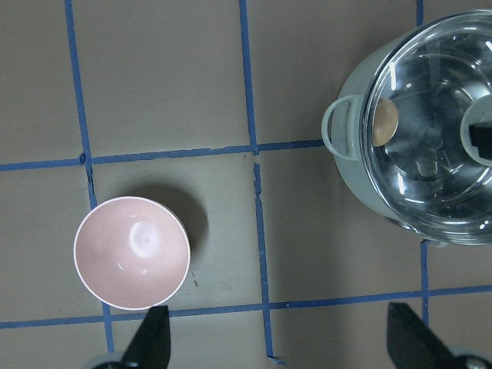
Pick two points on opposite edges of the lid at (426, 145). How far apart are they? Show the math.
True size ~ 22.2 cm
Endpoints: (426, 26), (426, 234)
Size in pixels = 234 - 26 = 208 px
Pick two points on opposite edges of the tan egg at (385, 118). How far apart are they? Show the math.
True size ~ 5.5 cm
Endpoints: (383, 144), (388, 99)
Size in pixels = sqrt((388 - 383)**2 + (144 - 99)**2) = 45 px
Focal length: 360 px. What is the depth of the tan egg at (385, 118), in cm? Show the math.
Distance from the camera = focal length * true size / size in pixels = 360 * 5.5 / 45 = 44.0 cm
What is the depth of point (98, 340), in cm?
54.2
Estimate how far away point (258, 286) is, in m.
0.535
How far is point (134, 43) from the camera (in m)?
0.493
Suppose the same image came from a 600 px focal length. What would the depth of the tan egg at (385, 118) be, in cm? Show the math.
Distance from the camera = focal length * true size / size in pixels = 600 * 5.5 / 45 = 73.3 cm
